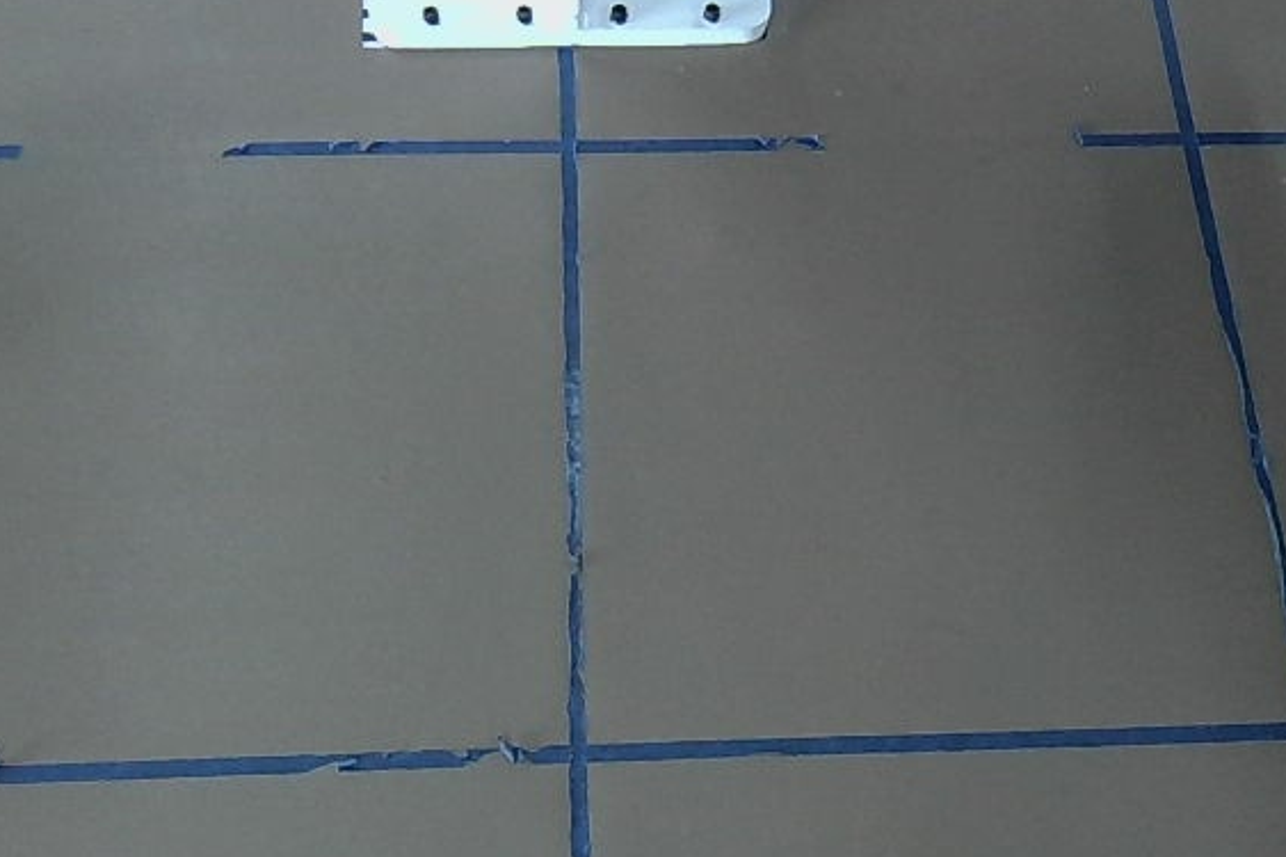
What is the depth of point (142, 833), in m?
0.810
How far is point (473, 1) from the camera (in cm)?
102.6
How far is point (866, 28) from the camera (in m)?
1.054
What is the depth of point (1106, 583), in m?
0.889
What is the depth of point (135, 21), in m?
1.022
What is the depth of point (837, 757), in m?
0.838
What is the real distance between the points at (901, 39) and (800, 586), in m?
0.409
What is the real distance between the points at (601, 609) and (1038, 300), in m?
0.336
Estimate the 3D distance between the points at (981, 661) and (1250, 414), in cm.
23.7
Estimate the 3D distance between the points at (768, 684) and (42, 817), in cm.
38.4
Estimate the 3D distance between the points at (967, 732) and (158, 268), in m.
0.551
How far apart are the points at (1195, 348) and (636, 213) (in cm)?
35.3
